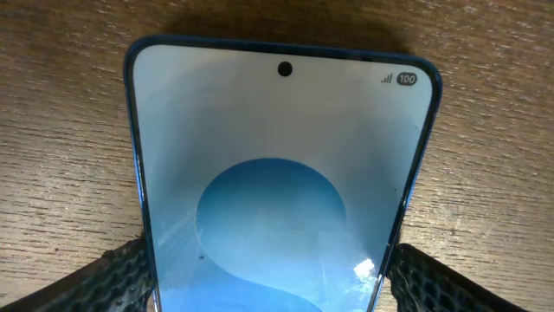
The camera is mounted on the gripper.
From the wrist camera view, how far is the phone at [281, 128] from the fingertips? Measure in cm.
~4.7 centimeters.

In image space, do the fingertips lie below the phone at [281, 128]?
Yes.

